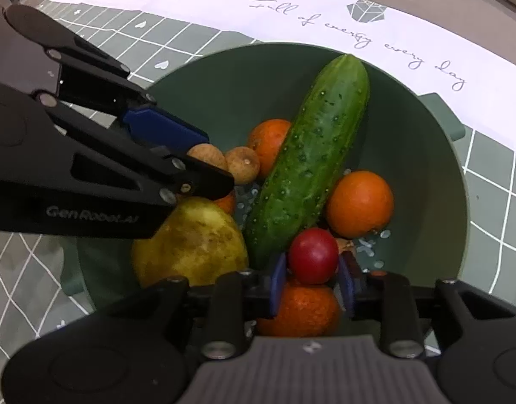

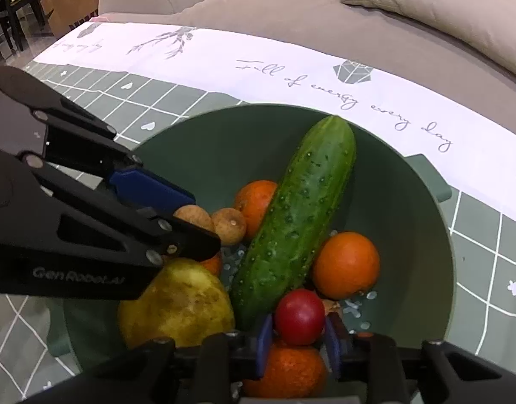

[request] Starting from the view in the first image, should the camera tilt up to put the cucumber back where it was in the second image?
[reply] Yes
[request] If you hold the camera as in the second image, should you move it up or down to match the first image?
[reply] Down
